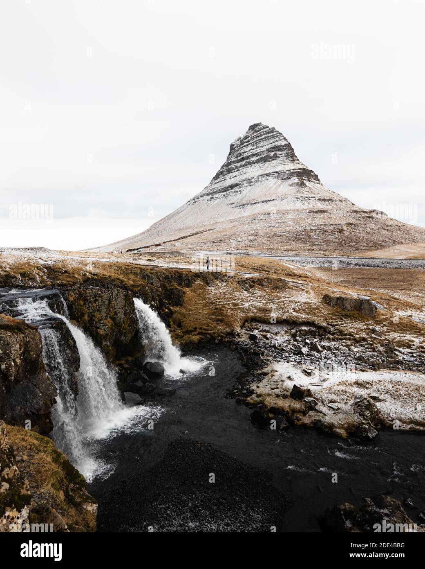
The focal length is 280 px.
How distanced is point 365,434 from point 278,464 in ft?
22.0

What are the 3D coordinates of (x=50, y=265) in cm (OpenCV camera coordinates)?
(-1982, -237, 3431)

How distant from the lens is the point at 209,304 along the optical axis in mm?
41750

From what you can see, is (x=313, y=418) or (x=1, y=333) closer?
(x=1, y=333)

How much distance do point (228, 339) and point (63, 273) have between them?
70.4ft

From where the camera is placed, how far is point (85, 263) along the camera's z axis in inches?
1516

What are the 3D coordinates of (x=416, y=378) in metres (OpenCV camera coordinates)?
(18.06, 8.31, 24.88)

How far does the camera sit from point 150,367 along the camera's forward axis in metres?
27.5

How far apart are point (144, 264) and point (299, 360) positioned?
112ft

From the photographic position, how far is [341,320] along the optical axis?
37.5 metres

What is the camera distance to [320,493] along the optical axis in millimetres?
14758

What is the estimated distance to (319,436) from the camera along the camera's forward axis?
62.7 ft

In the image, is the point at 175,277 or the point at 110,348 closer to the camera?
the point at 110,348

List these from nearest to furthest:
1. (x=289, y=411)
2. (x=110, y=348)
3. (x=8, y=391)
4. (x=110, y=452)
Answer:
(x=8, y=391), (x=110, y=452), (x=289, y=411), (x=110, y=348)

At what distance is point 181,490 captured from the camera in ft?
48.2

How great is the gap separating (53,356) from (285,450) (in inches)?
654

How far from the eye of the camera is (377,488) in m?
15.0

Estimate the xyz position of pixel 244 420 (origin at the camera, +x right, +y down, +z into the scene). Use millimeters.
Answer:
(2381, 10087, 20828)

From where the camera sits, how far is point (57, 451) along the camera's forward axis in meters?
12.8

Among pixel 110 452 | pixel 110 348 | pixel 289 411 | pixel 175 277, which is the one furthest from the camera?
pixel 175 277

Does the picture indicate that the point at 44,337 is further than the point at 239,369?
No

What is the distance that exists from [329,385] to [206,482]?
13.4 metres

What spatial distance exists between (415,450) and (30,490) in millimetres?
21092
